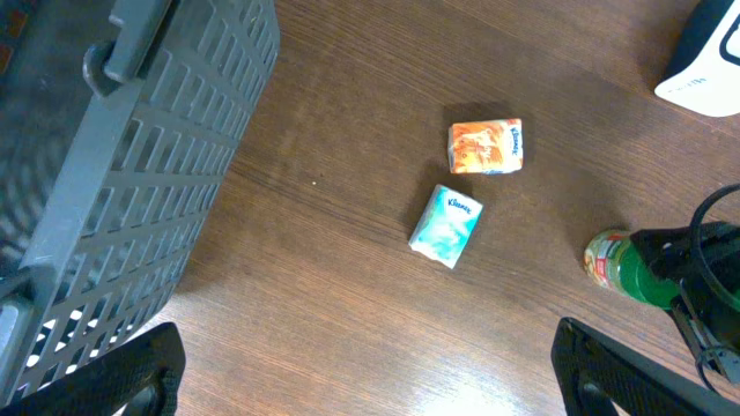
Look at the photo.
If the robot shifts sideways to the camera's left, does it go away from or toward the white barcode scanner?
Answer:
Away from
Suppose the image were accidentally flipped horizontally. Would the white barcode scanner then show up to the right or left of the teal pack located at (448,221)?
Answer:
Left
